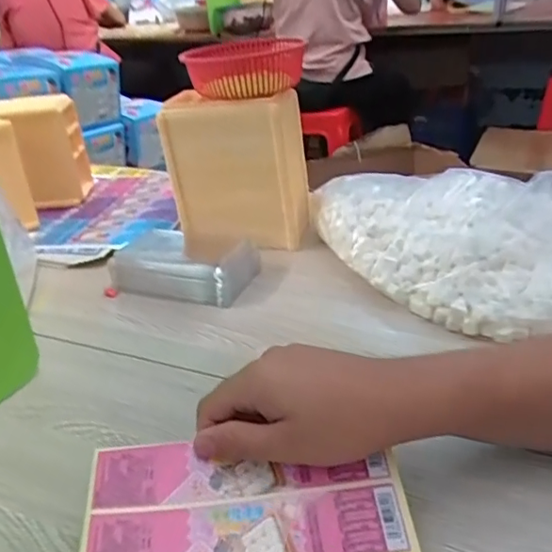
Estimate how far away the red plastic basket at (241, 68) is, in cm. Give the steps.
Endpoints: (179, 60), (304, 46)
Real size ≈ 14.4 cm
Size in the image = √((304 − 179)² + (60 − 46)²) = 126 px
Focal length ≈ 560 px
Distance = focal length × real size / size in the image = 560 × 14.4 / 126 = 64.0 cm
